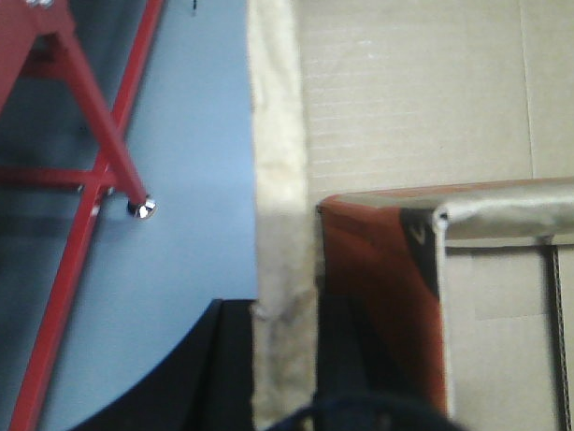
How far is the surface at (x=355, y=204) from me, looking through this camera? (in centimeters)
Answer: 18.6
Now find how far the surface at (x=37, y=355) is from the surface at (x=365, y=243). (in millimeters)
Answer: 997
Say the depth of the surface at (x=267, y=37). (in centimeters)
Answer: 11.1
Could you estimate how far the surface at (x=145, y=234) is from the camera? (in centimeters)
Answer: 103.1
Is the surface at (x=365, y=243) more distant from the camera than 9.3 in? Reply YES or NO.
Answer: NO
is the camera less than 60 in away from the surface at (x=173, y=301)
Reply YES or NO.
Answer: YES
